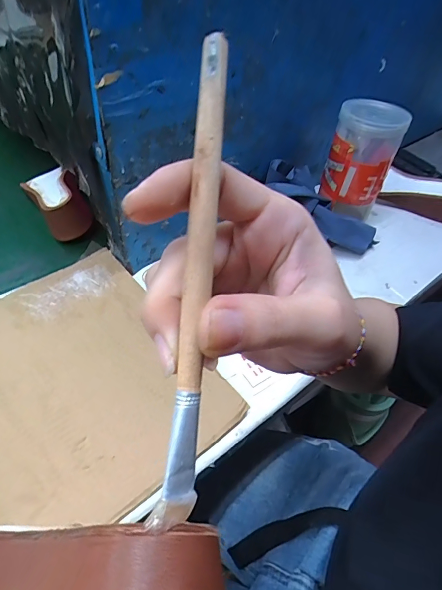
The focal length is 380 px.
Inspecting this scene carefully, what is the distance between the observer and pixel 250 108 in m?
0.436

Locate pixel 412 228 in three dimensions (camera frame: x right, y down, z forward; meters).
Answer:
(0.310, -0.107, 0.619)

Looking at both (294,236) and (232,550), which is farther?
(232,550)

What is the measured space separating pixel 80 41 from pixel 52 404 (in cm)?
32.1

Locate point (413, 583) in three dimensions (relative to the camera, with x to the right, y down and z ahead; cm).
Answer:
(11.6, 17.3, 23.0)

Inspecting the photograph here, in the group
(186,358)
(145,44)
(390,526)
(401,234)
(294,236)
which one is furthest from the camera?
(401,234)

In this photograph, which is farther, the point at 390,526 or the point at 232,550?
the point at 232,550

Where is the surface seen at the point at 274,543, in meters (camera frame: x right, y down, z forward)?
(0.059, 0.273, 0.421)

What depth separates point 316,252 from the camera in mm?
161

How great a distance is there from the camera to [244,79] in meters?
0.398

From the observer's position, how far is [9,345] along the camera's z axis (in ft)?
1.361

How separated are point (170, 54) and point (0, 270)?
1.134 ft

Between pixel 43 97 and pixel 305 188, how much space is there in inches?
13.56

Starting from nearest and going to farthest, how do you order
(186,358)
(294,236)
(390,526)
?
(186,358) → (294,236) → (390,526)

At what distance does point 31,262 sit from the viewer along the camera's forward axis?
52.4 cm

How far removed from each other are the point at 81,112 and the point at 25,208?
29.5cm

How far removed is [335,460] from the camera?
19.22 inches

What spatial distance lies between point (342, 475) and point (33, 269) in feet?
1.552

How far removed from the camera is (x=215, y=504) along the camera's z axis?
1.625 ft

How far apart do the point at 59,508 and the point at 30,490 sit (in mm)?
32

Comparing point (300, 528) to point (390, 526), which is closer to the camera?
point (390, 526)

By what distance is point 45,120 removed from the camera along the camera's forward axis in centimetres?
47.5

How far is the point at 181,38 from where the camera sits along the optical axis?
33.6cm
